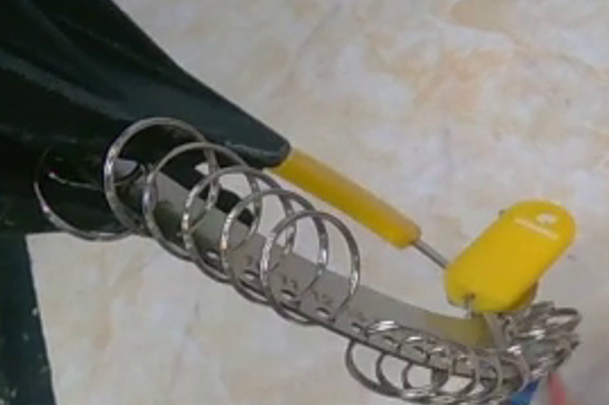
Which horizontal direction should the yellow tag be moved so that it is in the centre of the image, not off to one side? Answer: left
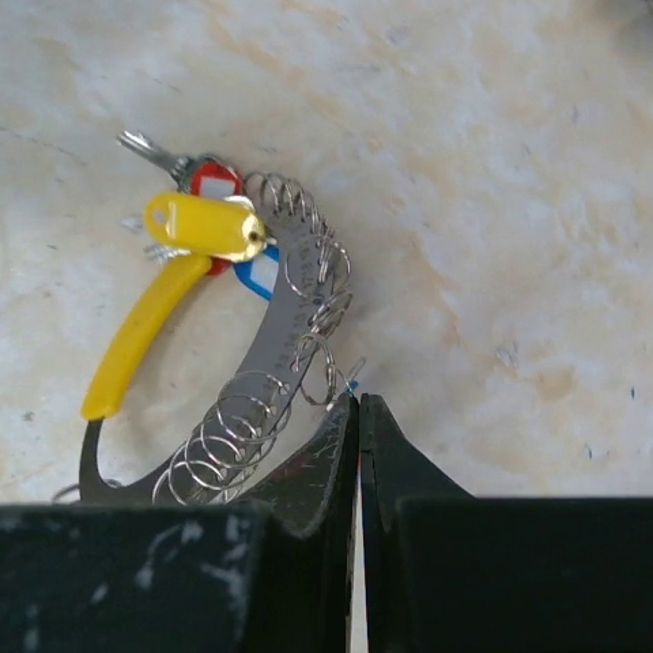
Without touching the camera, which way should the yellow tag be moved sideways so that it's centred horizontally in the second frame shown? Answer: right
